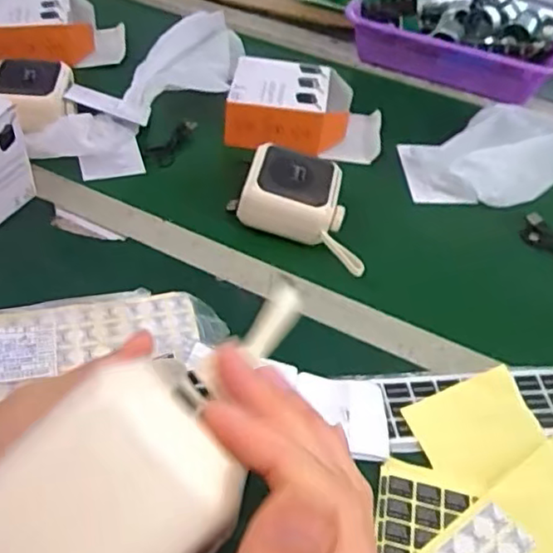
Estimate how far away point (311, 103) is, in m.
0.70
